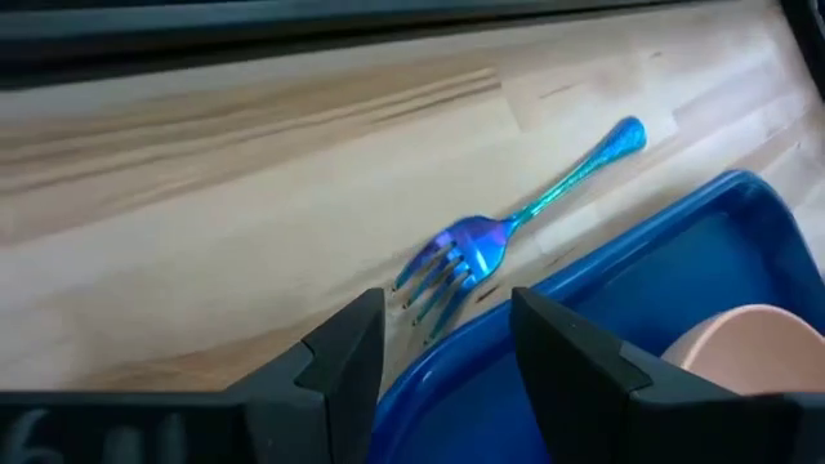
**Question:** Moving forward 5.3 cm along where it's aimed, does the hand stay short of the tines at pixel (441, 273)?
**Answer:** No.

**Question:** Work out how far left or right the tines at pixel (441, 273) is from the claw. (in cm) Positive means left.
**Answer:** 0.1

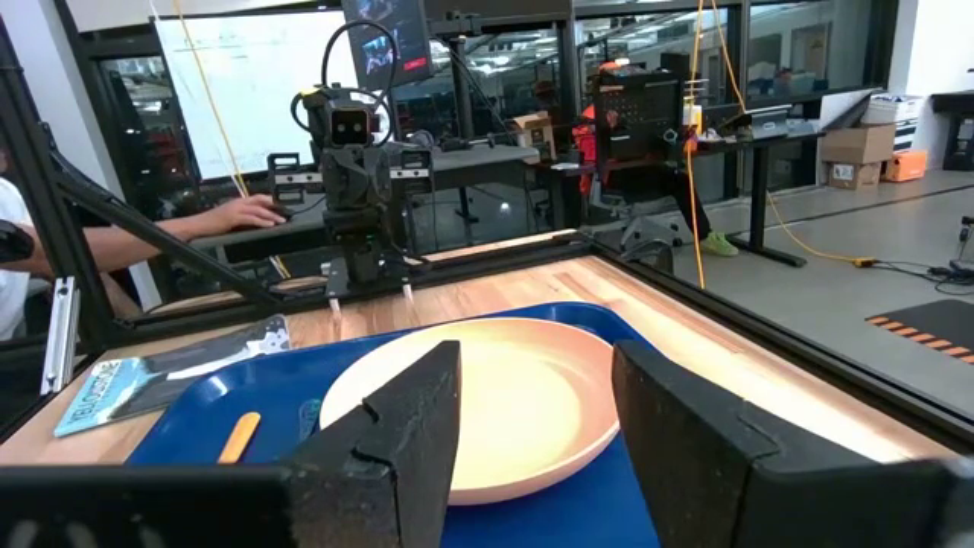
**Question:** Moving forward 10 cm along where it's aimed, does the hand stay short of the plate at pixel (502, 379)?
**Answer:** Yes.

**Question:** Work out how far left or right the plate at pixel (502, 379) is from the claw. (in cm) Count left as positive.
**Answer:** 0.5

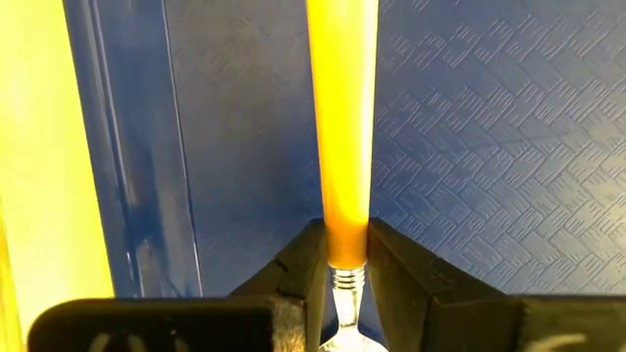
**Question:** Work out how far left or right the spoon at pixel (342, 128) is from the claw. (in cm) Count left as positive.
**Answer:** 0.4

